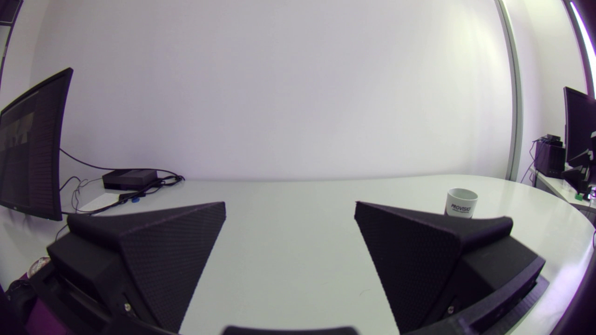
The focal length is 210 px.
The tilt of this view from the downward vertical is 75 degrees.
